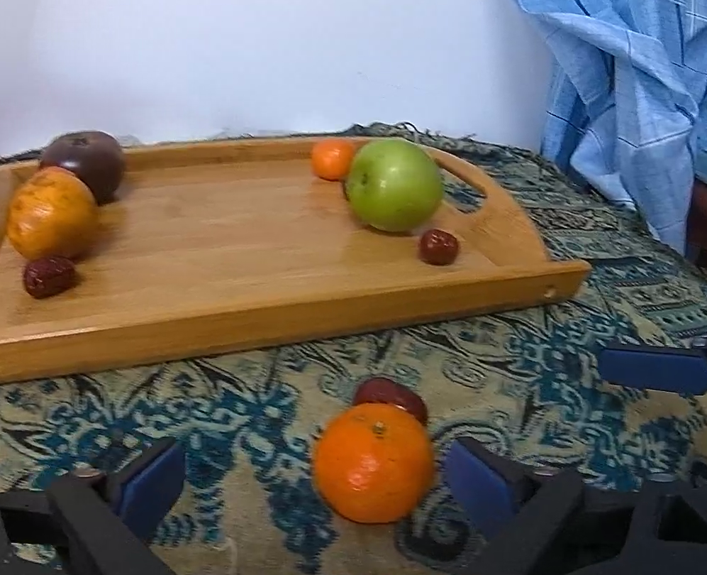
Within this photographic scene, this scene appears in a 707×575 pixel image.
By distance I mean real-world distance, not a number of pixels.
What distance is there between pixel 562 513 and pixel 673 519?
2.5 cm

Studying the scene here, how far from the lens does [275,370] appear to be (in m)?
0.228

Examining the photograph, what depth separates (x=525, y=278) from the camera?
27.7cm

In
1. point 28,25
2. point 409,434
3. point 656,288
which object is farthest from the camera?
point 28,25

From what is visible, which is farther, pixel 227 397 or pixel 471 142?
pixel 471 142

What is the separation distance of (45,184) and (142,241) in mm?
72

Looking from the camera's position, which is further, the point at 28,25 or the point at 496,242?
the point at 28,25

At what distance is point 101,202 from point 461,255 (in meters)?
0.247

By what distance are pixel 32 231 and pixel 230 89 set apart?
1.394ft

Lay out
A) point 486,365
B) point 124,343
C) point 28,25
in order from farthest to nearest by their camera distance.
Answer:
point 28,25 > point 486,365 > point 124,343

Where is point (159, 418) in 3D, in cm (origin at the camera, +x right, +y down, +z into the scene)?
(-7.6, 5.1, 19.5)

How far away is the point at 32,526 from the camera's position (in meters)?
0.078

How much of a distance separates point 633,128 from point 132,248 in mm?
549

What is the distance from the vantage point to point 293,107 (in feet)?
2.136

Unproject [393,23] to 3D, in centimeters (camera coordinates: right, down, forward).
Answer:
(5.6, -34.7, 63.5)

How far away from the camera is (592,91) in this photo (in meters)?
0.668

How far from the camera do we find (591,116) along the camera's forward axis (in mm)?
684

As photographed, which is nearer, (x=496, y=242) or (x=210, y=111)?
(x=496, y=242)

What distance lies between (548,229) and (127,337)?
32.9 cm

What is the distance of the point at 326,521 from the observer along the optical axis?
169mm

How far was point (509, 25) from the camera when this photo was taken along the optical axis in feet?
2.261

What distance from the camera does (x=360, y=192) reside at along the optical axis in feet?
1.053

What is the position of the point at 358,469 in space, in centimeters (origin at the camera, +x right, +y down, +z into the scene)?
(0.2, 5.7, 16.1)
